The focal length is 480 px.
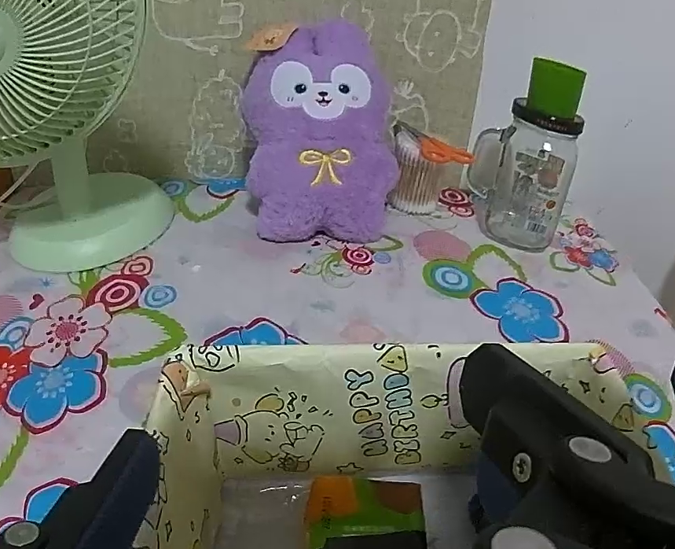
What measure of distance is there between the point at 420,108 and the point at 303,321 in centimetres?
30.5

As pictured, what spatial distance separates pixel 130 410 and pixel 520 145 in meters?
0.391

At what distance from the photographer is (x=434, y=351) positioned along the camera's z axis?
0.192 meters

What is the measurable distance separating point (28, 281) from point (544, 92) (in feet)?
1.593

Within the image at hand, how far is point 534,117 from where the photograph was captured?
0.397 m

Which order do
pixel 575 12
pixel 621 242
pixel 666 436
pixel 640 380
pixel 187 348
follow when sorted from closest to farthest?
pixel 187 348 → pixel 666 436 → pixel 640 380 → pixel 575 12 → pixel 621 242

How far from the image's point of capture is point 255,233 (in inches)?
17.53

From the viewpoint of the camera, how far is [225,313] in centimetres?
35.1

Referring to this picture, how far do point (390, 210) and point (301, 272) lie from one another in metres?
0.148

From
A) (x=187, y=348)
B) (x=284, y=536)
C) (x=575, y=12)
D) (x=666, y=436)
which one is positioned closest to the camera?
(x=187, y=348)

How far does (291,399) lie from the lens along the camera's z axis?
193 millimetres

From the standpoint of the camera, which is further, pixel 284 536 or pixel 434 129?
pixel 434 129

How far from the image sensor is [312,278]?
15.49 inches

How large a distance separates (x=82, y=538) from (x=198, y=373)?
114 millimetres

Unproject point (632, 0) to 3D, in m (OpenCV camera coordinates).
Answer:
(0.368, -0.345, 0.446)

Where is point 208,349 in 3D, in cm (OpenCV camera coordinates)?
(-4.9, 2.8, 17.9)

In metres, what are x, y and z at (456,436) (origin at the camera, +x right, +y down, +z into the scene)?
(0.057, 0.076, 0.215)

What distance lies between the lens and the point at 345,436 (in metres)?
0.206

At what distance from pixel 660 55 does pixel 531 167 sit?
321mm

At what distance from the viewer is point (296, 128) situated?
1.334 feet

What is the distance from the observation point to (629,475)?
0.198 feet

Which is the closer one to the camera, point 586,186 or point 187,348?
point 187,348

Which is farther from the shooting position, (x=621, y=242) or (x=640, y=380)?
(x=621, y=242)
